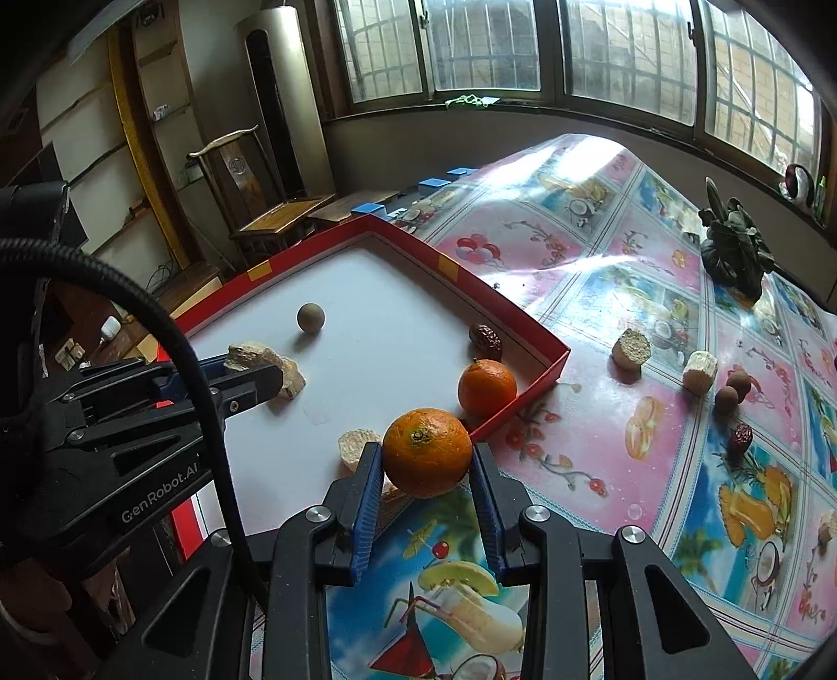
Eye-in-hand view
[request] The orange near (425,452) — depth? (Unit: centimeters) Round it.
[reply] 11 centimeters.
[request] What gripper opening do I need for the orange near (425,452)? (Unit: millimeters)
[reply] 33 millimeters.
